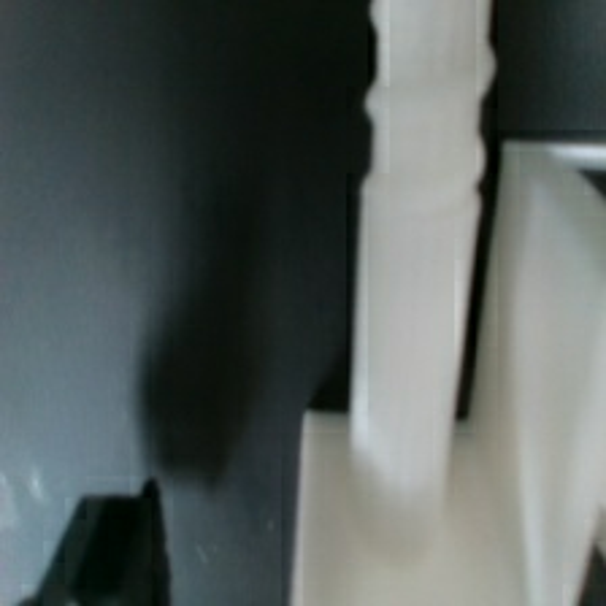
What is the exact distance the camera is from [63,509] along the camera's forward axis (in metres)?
0.090

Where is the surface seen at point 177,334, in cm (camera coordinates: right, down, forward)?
(-2.4, 0.4, 7.9)

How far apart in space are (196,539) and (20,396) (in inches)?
1.49

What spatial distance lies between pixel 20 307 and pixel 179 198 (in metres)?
0.033

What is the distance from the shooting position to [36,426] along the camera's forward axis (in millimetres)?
85

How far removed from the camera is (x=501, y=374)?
2.42 inches

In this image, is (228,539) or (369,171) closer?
(369,171)

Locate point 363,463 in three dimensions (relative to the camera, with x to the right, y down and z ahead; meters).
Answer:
(0.008, 0.013, 0.061)

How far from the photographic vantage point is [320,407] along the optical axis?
0.268ft

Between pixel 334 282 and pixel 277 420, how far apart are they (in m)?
0.020

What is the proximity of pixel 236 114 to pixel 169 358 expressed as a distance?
30 millimetres

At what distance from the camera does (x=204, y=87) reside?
0.067m

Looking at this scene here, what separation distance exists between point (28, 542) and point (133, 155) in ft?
0.191

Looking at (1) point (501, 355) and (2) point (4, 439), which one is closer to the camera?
(1) point (501, 355)

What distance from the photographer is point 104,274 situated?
0.076m

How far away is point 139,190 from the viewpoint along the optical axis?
0.236 feet

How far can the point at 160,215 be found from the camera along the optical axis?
0.073 m

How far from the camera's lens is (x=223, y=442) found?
8.5cm

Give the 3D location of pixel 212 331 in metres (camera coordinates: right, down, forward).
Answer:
(-0.017, 0.003, 0.078)

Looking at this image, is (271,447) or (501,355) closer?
(501,355)
